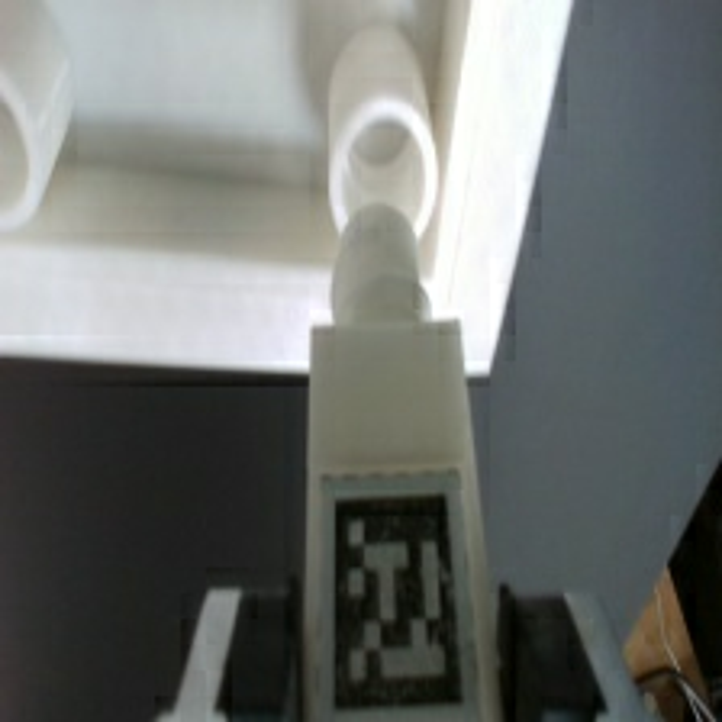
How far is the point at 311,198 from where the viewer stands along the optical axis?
6.98 inches

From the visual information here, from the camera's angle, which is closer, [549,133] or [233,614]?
[233,614]

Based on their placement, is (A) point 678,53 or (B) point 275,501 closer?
(A) point 678,53

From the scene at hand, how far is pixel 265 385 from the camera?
223 mm

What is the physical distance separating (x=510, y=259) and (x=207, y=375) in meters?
0.129

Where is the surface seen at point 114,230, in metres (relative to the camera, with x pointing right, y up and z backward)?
(-0.079, 0.022, -0.160)

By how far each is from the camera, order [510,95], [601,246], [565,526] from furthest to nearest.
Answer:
1. [565,526]
2. [601,246]
3. [510,95]

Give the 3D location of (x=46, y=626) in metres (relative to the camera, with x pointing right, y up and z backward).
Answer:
(-0.180, -0.086, -0.287)

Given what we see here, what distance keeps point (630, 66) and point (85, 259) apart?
0.182 meters

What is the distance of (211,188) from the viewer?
17.4 cm

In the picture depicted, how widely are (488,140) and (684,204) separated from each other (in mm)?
103

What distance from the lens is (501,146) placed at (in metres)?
0.149

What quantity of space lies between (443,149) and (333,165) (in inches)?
1.34

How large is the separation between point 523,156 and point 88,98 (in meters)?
0.136

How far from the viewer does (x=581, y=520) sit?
0.913ft

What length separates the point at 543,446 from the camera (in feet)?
0.826

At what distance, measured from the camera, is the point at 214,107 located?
0.166 m

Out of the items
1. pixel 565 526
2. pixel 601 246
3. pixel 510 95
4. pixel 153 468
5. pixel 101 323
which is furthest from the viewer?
pixel 565 526

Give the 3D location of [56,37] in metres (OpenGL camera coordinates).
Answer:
(-0.093, 0.054, -0.152)

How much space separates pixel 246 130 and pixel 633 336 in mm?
172

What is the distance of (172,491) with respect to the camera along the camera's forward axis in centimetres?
24.8

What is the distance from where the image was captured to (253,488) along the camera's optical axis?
9.87 inches

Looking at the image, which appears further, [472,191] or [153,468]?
[153,468]
